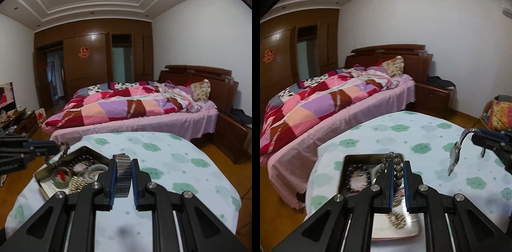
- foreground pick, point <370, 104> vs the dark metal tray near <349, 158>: The dark metal tray near <349, 158>.
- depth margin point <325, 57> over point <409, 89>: 1.05 m.
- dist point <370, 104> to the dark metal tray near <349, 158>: 0.83 m.
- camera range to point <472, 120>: 1.60 m.
